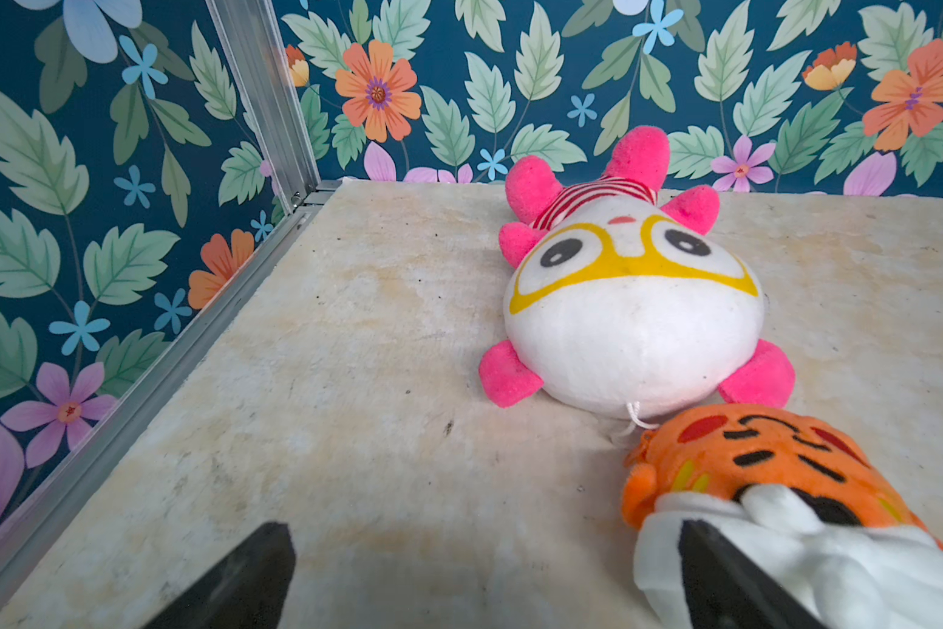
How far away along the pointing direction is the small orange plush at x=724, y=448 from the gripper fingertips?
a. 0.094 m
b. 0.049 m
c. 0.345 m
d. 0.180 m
b
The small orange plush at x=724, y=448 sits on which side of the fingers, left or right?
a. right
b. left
a
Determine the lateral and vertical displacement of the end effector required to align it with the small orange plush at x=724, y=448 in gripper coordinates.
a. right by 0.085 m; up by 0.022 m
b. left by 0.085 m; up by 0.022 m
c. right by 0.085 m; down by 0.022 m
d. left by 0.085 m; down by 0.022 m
c
